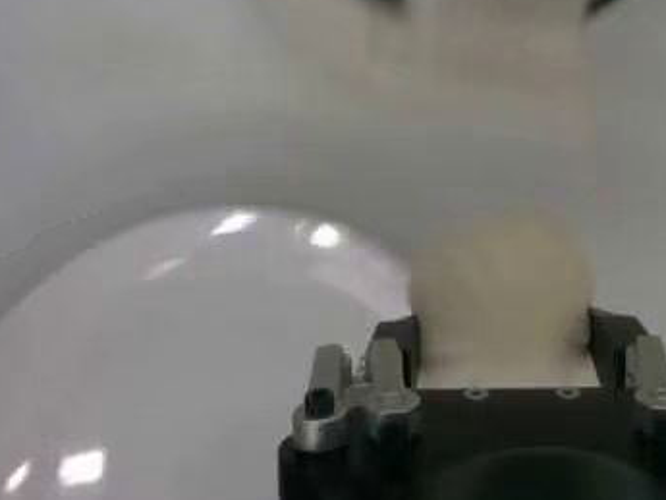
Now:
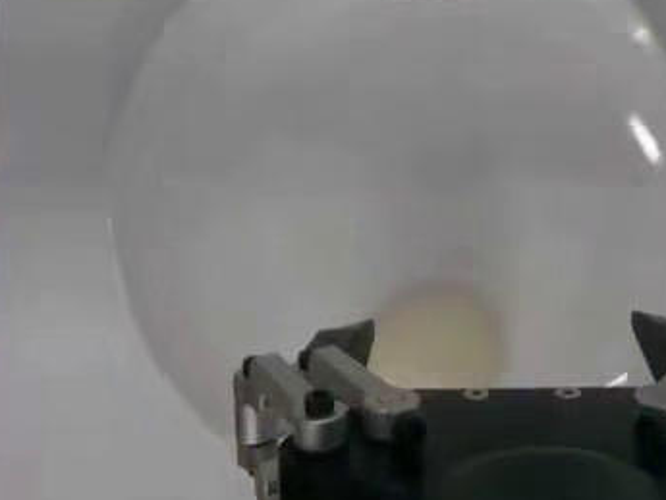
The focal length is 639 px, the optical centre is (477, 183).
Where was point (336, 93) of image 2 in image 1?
[148, 367]
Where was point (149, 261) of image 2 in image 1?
out of view
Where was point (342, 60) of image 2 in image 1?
[153, 338]
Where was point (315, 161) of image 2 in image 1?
[128, 429]
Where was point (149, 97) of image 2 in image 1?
out of view
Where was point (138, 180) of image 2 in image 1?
out of view
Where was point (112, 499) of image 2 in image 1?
out of view
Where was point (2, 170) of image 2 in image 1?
out of view
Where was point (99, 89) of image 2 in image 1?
out of view
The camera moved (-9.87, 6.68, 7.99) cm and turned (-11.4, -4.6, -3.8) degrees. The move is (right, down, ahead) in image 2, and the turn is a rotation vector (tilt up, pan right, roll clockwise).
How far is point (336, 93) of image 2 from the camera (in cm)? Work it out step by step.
In image 1: (148, 367)
Lens distortion: small
Corrected for the turn = (148, 367) rotated by (11.4, 4.6, 3.8) degrees = (213, 212)
Disparity in x = 213 - 336 = -123 px
Pixels from centre = 213 - 477 = -264 px
Depth = (focal length * move right - pixels from centre * move ahead) / disparity = (639 * (-9.87) - (-264) * 7.99) / (-123) = (-6306.93 - (-2109.36)) / (-123) = -4197.57 / (-123) = 34.1 cm
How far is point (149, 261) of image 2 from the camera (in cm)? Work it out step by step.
In image 1: out of view, so can't triangulate
Estimated depth ~ 31.3 cm
